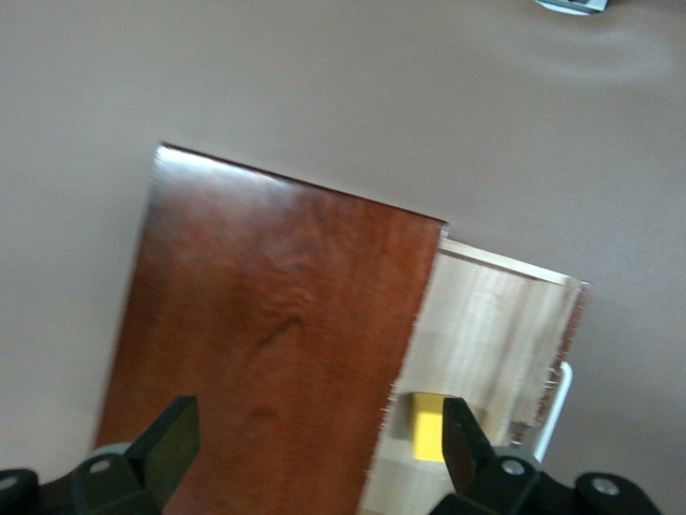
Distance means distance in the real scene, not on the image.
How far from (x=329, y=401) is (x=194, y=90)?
18.07 inches

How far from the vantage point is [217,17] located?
561 mm

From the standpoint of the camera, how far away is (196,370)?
375mm

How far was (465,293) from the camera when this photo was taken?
0.432 meters

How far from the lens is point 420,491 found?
0.462 meters

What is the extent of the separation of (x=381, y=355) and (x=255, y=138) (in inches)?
14.20

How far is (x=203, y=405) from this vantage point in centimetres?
37.7

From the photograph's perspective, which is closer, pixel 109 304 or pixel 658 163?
pixel 658 163

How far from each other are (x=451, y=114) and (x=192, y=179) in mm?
346

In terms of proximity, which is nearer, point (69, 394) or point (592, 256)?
point (592, 256)

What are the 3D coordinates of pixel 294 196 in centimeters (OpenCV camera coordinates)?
(-4.5, -5.6, 35.5)

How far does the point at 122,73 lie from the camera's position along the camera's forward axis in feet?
1.905

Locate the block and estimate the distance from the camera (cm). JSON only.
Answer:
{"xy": [428, 426], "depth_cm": 39.7}

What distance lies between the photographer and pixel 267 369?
1.208 feet

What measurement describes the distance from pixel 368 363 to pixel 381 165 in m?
0.292

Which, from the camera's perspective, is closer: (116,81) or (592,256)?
(592,256)

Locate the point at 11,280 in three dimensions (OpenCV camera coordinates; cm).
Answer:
(-50.6, 2.8, 62.2)

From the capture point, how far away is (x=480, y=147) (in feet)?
1.770
